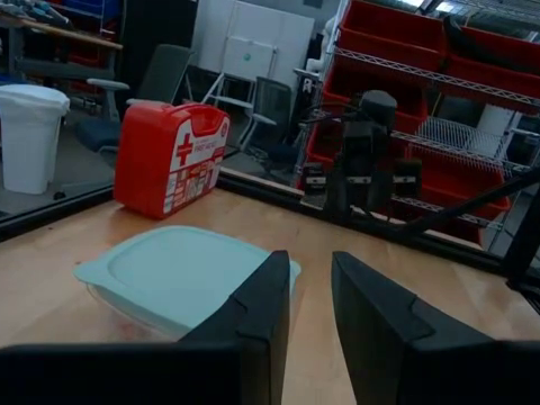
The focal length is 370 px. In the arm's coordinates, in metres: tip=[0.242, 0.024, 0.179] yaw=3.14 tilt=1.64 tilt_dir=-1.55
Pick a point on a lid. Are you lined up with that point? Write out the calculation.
Lid: at (171, 273)
Going straight down, the gripper lands: below the image
Gap right in the image: about -0.075 m
Gap up in the image: about 0.182 m
Image right, in the arm's axes = (cos(yaw), sin(yaw)) = (cos(3.14), sin(3.14)) = (-1.000, 0.002)
Image up, in the arm's axes = (-sin(yaw), cos(yaw)) = (-0.002, -1.000)
Move = gap right * image right + gap up * image up = -0.075 * (-1.000, 0.002) + 0.182 * (-0.002, -1.000) = (0.075, -0.182) m
Target = tip + move = (0.242, 0.024) + (0.075, -0.182) = (0.317, -0.158) m
Distance to move = sqrt(0.075^2 + (-0.182)^2) = 0.197 m
Lined up (within 0.02 m)? 0.197 >= 0.02, so no
